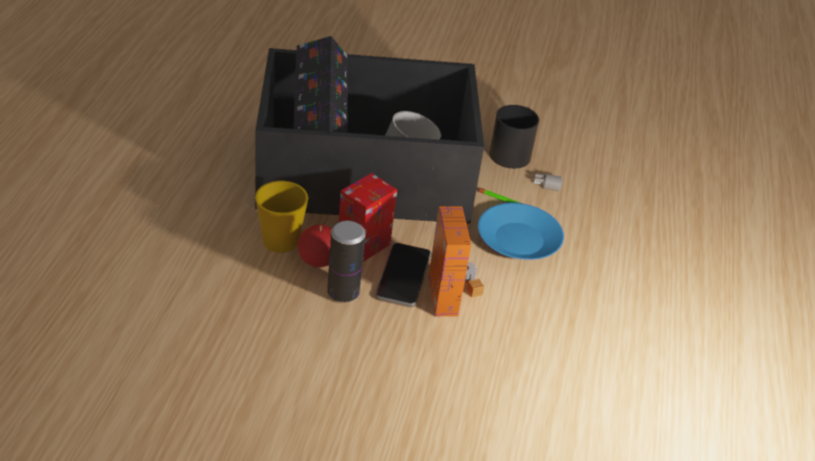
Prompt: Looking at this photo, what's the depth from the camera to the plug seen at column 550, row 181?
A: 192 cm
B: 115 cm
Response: A

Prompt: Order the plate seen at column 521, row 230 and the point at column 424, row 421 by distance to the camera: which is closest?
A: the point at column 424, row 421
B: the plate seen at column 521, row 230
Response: A

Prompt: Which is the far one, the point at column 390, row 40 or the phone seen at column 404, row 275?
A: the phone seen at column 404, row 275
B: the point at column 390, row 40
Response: B

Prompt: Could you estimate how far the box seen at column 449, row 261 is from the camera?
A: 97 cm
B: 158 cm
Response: B

